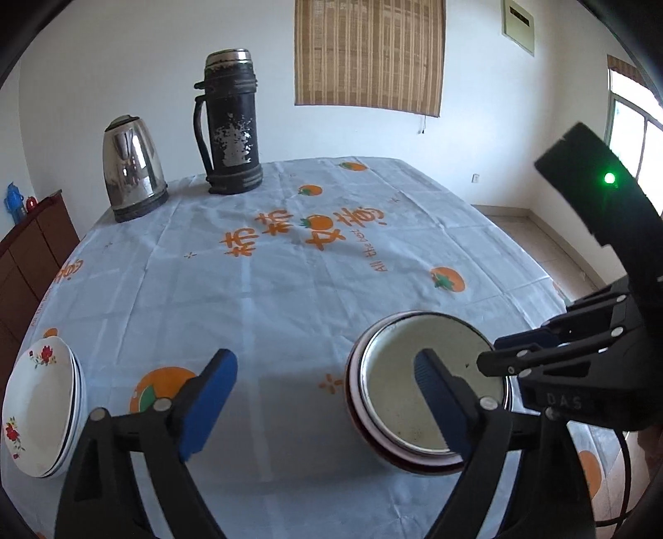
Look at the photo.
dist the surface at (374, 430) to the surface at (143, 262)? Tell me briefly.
Looks like 0.398 m.

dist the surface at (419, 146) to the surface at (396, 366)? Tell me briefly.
Looks like 2.154 m.

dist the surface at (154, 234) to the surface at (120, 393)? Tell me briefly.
Looks like 0.320 m.

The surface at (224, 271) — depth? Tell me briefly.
Somewhere near 0.319 m.

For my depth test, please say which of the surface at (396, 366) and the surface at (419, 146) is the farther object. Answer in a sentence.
That's the surface at (419, 146).

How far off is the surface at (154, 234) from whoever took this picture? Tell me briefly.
Roughly 0.396 m.

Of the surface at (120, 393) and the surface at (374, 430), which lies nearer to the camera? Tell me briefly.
Closer: the surface at (374, 430)

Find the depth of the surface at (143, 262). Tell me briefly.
0.332 m, roughly.

